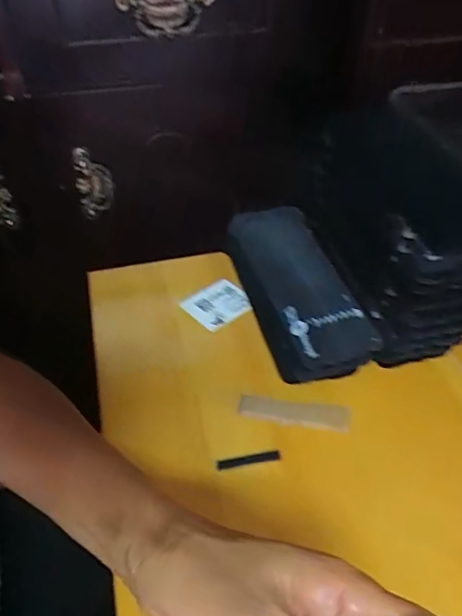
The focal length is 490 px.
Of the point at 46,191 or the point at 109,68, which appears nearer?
the point at 109,68

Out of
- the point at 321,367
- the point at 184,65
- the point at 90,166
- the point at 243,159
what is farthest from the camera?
the point at 243,159

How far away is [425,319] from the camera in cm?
38.8

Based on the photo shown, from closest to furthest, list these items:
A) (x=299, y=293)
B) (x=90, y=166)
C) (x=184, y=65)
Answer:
(x=299, y=293) < (x=184, y=65) < (x=90, y=166)

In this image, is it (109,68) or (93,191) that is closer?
(109,68)

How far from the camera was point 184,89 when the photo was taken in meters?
0.53

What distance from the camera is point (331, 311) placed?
16.73 inches

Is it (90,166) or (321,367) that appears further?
(90,166)

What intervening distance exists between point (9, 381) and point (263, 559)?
0.683 ft

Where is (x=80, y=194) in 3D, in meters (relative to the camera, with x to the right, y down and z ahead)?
(-0.180, -0.135, 0.586)

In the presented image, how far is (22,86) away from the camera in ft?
1.63

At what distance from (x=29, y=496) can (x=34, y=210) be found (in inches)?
15.78

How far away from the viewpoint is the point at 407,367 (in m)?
0.42

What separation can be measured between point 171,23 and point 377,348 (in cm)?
36.0

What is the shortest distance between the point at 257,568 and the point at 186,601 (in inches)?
1.12

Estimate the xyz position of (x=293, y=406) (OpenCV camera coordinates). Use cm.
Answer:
(4.9, 7.7, 38.6)

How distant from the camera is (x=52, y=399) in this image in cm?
30.8

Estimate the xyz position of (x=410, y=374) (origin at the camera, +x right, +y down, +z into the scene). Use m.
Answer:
(0.150, 0.056, 0.415)

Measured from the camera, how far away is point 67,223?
60.7 centimetres

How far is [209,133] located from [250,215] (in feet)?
0.52

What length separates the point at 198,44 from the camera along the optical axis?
49.6 centimetres

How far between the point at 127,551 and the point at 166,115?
485 mm

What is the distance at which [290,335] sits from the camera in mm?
417
